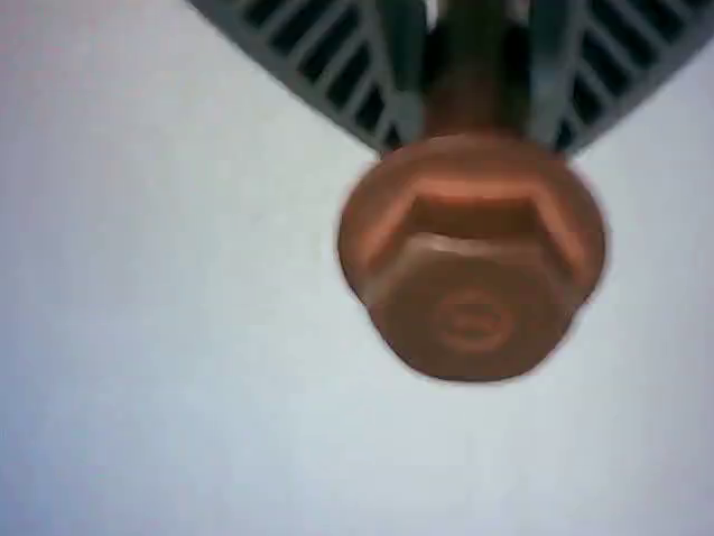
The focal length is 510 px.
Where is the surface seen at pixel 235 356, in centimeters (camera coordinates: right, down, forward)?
(-7.2, 5.2, 30.2)

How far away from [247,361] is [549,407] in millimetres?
177

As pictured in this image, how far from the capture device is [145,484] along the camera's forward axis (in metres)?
0.30

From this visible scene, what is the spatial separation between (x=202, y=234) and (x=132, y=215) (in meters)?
0.04

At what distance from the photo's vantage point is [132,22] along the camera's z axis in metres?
0.30

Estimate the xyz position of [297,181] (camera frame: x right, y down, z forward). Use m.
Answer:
(-0.035, -0.052, 0.301)

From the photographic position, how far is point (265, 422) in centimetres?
30.1

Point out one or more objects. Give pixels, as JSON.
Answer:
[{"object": "copper bolt", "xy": [472, 261]}]

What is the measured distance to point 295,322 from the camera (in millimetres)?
301

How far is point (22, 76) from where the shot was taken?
306 mm

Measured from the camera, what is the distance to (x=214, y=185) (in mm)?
303

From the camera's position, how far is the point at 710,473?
29.1cm

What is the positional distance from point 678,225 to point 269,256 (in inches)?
9.20

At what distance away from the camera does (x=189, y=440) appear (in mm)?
303
